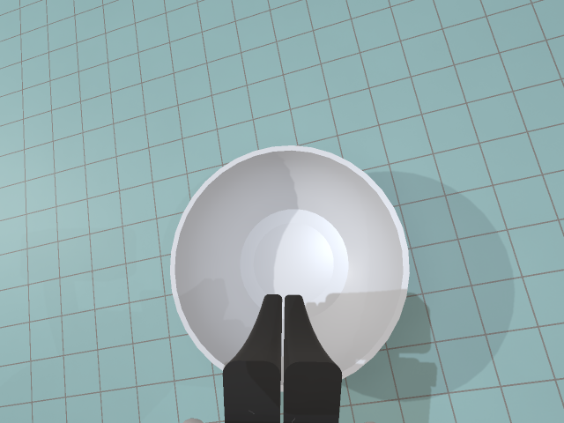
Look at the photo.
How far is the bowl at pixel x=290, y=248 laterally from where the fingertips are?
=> 0.4cm right
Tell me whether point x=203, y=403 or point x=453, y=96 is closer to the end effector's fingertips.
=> Point x=203, y=403
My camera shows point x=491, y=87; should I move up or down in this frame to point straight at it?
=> Up
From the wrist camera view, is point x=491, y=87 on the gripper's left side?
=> No
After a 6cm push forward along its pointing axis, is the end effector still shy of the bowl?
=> Yes
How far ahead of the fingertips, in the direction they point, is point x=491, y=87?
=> Around 12.4cm
